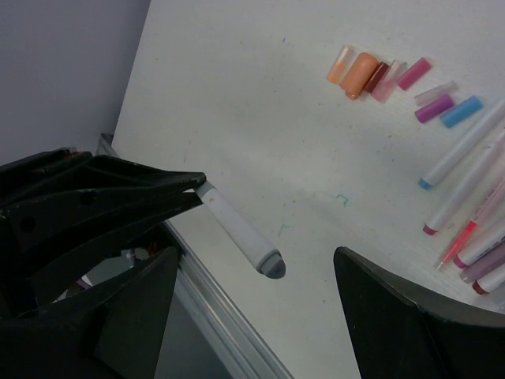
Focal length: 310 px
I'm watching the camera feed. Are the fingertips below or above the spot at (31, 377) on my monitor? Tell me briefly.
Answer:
The fingertips appear above the spot at (31, 377) in the image.
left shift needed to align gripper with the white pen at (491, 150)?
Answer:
No
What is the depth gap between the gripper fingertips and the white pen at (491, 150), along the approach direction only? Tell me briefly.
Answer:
Around 4.1 inches forward.
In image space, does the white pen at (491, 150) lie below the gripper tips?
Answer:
No.
